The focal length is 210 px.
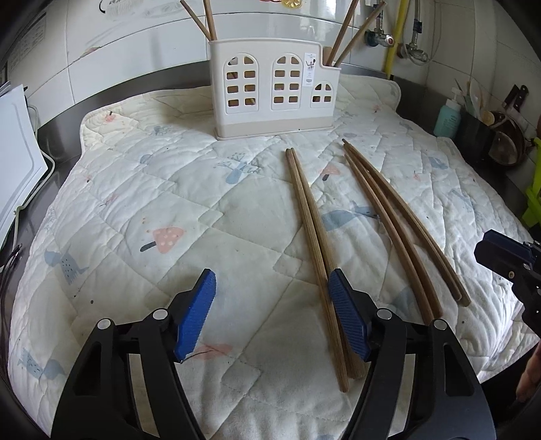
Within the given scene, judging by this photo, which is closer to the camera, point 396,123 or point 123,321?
point 123,321

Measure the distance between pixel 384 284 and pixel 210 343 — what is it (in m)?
0.120

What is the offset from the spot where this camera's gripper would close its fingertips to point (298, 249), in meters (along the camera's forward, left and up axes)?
(0.018, -0.019, 0.013)

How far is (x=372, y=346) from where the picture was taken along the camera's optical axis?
61 mm

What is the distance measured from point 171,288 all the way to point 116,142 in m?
0.349

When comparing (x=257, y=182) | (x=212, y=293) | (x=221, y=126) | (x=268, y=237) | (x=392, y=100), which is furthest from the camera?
(x=392, y=100)

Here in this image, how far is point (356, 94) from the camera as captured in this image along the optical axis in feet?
1.346

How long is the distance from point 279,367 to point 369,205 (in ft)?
0.512

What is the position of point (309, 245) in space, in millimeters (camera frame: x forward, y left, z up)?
(150, -27, -20)

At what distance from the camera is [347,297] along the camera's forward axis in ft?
0.300

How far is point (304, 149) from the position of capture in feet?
0.835

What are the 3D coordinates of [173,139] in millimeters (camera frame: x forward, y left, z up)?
(283, 156, 124)

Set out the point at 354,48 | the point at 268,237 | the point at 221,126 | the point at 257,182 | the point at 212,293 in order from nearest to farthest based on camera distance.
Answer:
the point at 212,293 < the point at 268,237 < the point at 257,182 < the point at 221,126 < the point at 354,48

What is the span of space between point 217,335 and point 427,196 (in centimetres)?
25.6

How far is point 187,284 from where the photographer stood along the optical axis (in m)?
0.125

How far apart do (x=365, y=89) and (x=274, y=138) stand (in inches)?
13.11

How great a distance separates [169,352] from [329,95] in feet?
1.144

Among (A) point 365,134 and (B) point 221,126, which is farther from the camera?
(A) point 365,134

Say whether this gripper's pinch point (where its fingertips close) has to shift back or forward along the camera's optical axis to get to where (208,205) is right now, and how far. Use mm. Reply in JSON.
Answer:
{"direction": "forward", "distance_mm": 48}

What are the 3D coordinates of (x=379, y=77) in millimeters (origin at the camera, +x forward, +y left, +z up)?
(398, -280, 370)

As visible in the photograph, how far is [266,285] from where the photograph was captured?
0.128 meters

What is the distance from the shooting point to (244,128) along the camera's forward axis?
0.271 m

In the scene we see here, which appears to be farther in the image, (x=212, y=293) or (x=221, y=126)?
(x=221, y=126)

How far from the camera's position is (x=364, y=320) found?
0.072 m

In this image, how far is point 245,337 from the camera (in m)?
0.104

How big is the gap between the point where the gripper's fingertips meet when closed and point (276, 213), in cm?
5.8

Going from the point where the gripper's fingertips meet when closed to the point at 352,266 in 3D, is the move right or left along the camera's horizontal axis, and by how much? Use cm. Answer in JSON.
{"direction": "right", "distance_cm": 5.7}
